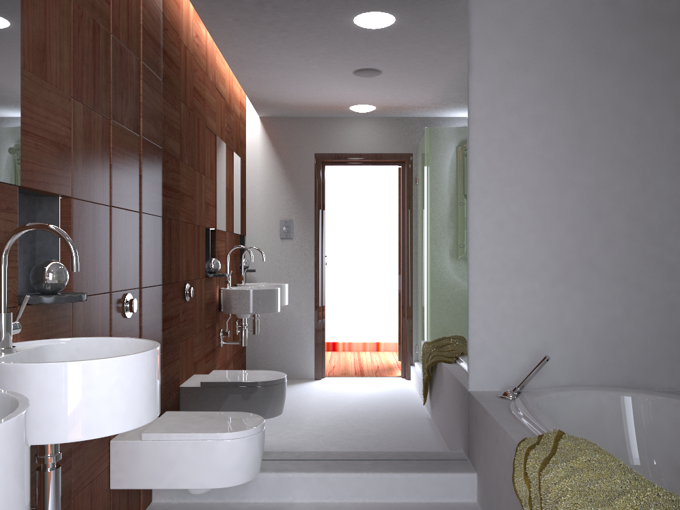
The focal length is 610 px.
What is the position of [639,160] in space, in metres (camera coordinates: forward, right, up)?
(2.86, 1.42, 0.45)

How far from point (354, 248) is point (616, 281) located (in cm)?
125

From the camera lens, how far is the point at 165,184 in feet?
9.35

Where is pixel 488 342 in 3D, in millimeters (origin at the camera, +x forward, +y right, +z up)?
(2862, 701, -412)

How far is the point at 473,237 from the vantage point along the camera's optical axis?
9.39 feet

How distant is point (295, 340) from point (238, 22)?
1.52 meters

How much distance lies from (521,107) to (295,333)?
1508mm

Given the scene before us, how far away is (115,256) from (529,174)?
187 centimetres

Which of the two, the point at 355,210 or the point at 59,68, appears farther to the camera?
the point at 355,210

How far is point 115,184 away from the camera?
2278 millimetres

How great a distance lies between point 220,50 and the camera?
2852 millimetres

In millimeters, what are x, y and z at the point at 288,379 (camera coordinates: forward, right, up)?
(2845, -241, -582)

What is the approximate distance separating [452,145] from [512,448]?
4.58 ft

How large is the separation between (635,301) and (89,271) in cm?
239

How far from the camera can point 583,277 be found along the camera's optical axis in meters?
2.86

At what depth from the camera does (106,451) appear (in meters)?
2.20

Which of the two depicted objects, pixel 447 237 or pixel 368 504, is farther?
pixel 447 237

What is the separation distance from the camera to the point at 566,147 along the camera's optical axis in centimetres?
286

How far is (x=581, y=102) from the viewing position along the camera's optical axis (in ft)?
9.39

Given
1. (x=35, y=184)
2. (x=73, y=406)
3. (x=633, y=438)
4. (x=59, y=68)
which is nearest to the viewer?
(x=73, y=406)

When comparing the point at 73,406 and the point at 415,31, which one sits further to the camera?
the point at 415,31

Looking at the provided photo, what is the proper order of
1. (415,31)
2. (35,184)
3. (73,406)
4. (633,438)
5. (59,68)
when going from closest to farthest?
(73,406)
(35,184)
(59,68)
(633,438)
(415,31)

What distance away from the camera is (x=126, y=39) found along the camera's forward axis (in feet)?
7.83
